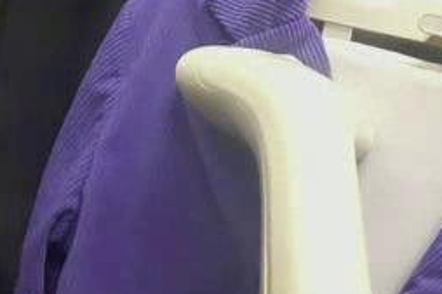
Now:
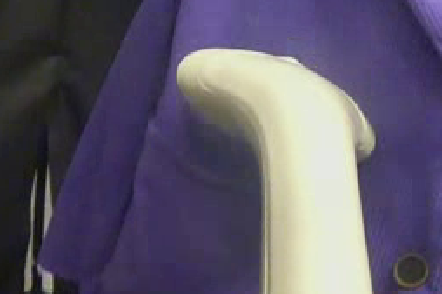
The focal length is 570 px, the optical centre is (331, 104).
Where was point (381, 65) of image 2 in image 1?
out of view
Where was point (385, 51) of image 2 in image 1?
out of view
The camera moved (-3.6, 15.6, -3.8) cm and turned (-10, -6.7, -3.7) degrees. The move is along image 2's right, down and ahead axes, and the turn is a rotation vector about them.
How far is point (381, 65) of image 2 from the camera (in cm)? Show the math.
Same point in image 1: out of view, so can't triangulate
Depth ≈ 35.0 cm
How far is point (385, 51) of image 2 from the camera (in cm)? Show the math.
Same point in image 1: out of view, so can't triangulate
Depth ≈ 34.9 cm
